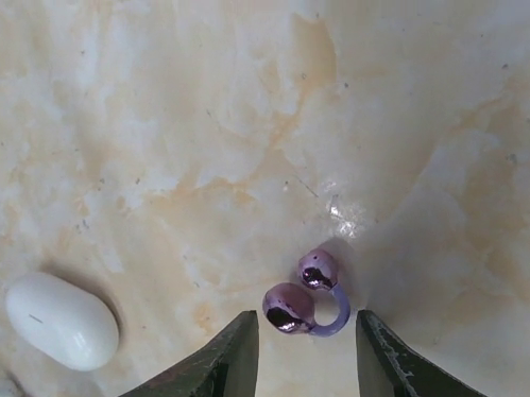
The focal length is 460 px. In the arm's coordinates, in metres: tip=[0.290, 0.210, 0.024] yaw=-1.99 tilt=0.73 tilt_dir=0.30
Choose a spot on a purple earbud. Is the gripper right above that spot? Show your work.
Purple earbud: at (287, 300)
Going straight down, the gripper lands at: (307, 320)
Gap right in the image ≈ -0.003 m
Gap up in the image ≈ 0.009 m
Image right, in the arm's axes = (cos(yaw), sin(yaw)) = (cos(-1.99), sin(-1.99)) = (-0.407, -0.913)
Image up, in the arm's axes = (-sin(yaw), cos(yaw)) = (0.913, -0.407)
Move = gap right × image right + gap up × image up = -0.003 × (-0.407, -0.913) + 0.009 × (0.913, -0.407) = (0.009, -0.001) m
Goal = tip + move = (0.290, 0.210) + (0.009, -0.001) = (0.299, 0.209) m
Length of the move = √(0.009² + (-0.001)²) = 0.009 m
Lined up (within 0.02 m)? 0.009 < 0.02, so yes
